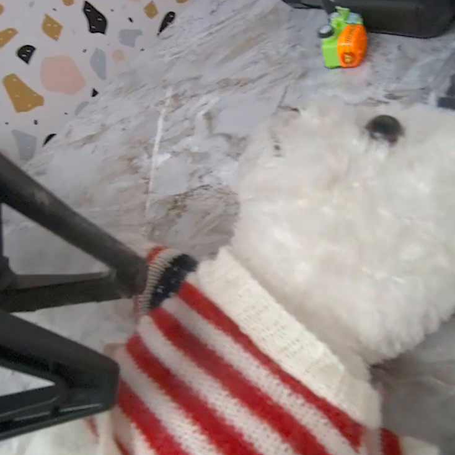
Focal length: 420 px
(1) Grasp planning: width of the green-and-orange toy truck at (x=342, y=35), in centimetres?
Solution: about 3.8 centimetres
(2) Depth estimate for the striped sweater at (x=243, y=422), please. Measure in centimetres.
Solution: about 13.3 centimetres
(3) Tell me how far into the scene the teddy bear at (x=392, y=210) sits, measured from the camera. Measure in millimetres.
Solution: about 157 millimetres
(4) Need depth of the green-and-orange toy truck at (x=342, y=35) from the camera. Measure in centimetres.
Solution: about 35.1 centimetres
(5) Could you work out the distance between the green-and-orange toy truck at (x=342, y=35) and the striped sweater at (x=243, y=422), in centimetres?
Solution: about 33.2 centimetres
